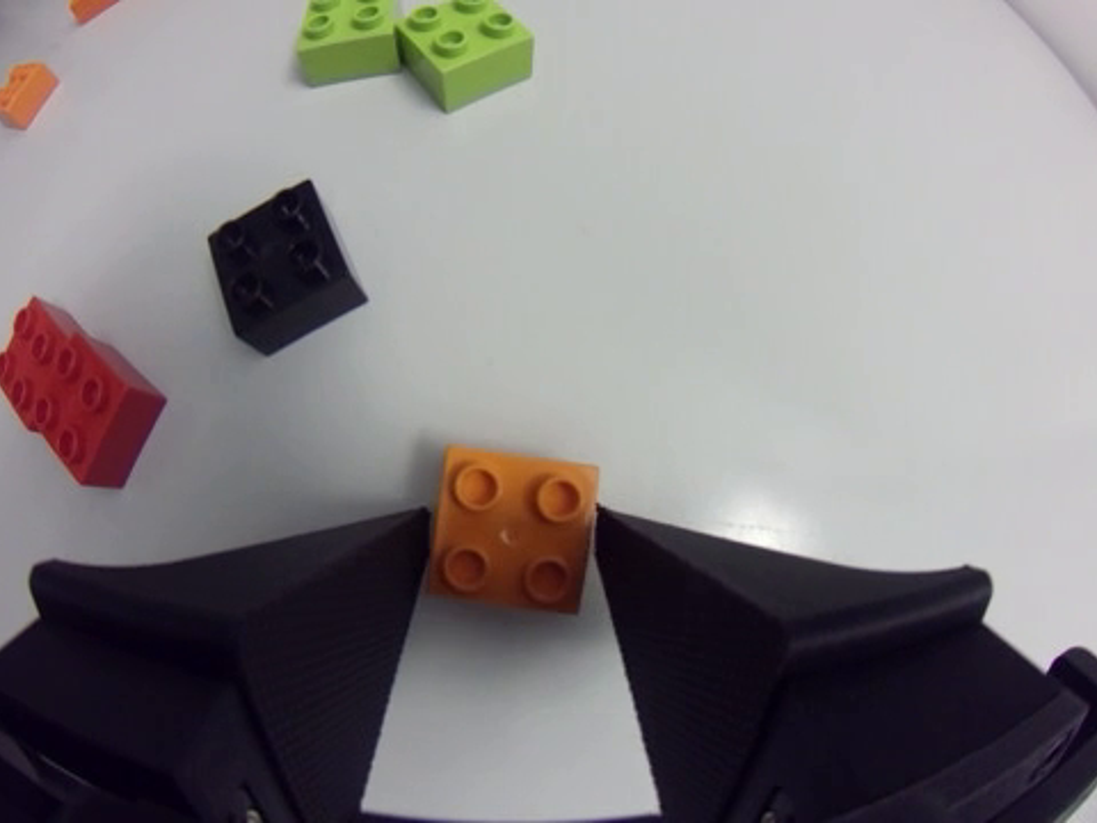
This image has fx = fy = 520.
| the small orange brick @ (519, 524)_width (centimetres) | 3.1 |
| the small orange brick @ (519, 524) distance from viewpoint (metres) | 0.101 |
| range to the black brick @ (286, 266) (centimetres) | 11.0 |
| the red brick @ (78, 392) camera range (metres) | 0.102 |
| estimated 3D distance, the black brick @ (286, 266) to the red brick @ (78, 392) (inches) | 2.8 |
